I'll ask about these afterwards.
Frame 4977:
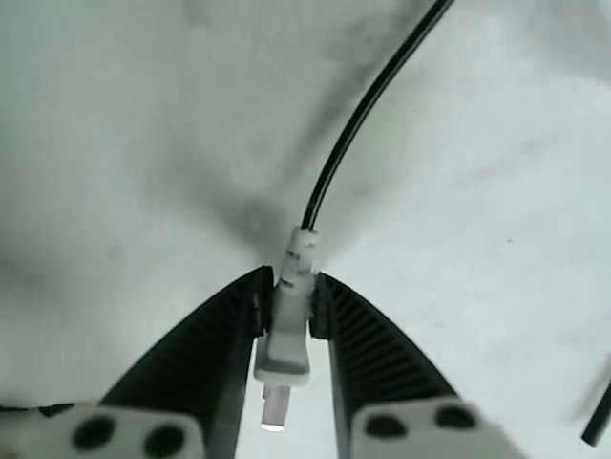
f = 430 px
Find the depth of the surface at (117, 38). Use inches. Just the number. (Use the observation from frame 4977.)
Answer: 4.0
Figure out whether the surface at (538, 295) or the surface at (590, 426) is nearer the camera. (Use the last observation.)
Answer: surface at (538, 295)
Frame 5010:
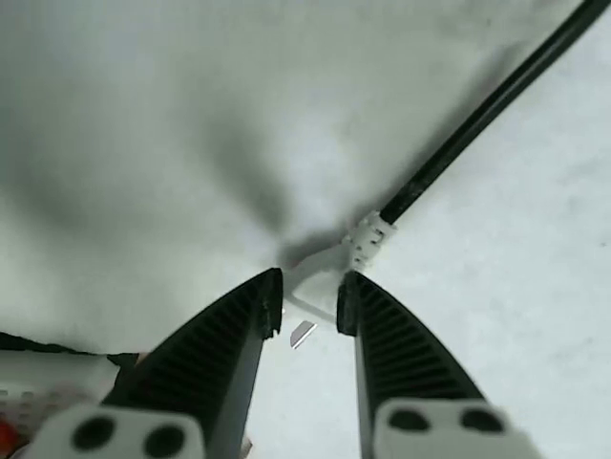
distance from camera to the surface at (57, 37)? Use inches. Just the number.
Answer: 3.9
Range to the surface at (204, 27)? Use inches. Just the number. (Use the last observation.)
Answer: 3.7
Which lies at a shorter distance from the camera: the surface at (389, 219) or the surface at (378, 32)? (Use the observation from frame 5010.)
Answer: surface at (378, 32)
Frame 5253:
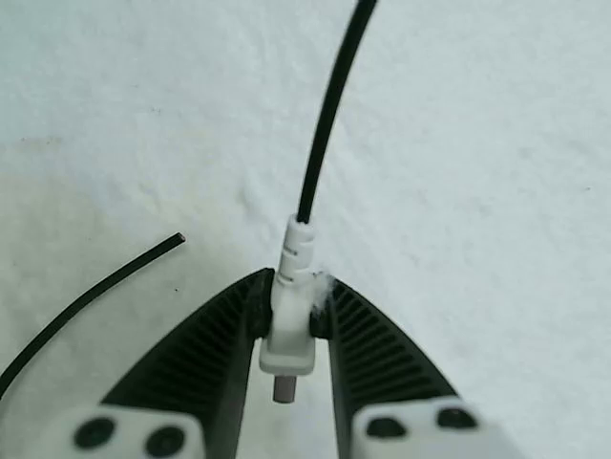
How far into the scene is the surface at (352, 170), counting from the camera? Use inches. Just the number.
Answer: 7.4
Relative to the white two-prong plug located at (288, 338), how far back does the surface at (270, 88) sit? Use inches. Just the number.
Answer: 2.7
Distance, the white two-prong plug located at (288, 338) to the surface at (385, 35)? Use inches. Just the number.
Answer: 5.5
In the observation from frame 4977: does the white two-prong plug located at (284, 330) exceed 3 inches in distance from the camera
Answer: Yes
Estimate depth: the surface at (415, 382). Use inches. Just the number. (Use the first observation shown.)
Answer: 3.5
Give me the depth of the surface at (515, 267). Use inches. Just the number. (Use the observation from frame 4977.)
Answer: 5.0
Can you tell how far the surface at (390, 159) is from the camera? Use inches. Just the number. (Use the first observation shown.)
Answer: 4.5
